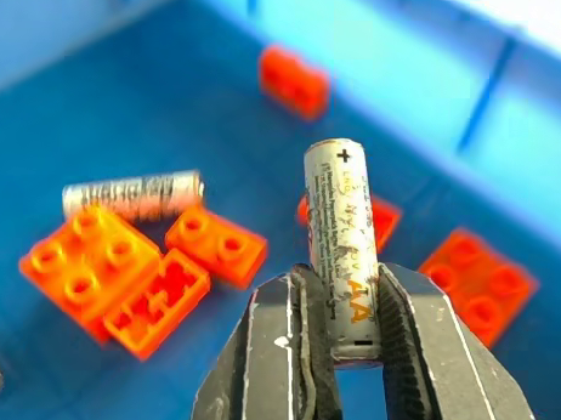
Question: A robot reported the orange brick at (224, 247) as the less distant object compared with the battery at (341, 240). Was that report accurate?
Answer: no

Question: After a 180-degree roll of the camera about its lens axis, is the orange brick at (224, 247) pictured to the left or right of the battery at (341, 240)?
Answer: right

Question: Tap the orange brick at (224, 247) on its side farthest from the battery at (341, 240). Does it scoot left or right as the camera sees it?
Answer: right

